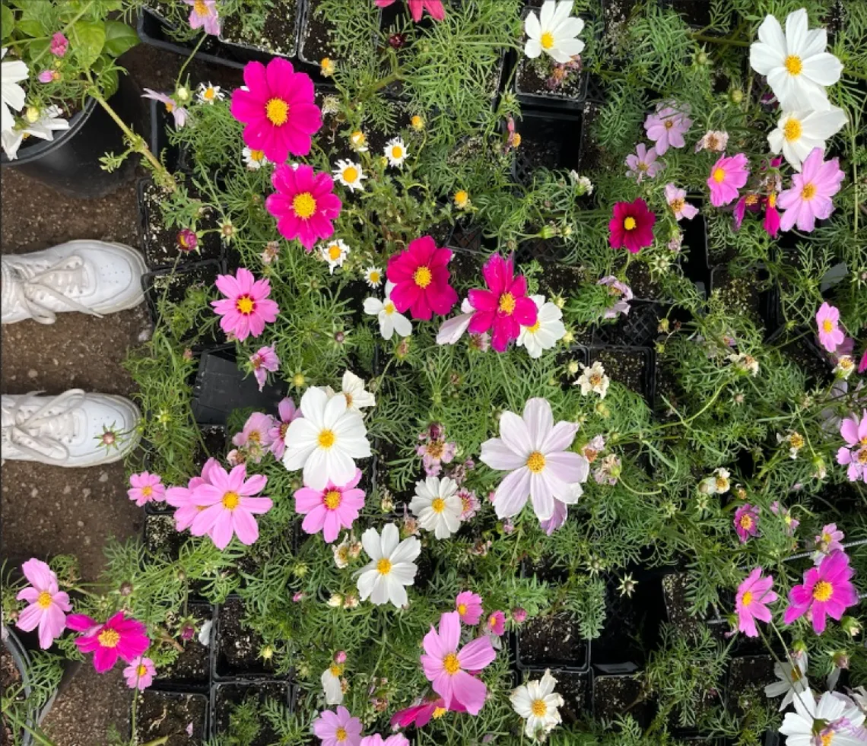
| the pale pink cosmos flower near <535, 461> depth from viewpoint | 719 mm |
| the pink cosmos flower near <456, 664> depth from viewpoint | 754 mm |
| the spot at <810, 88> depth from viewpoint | 761 mm |
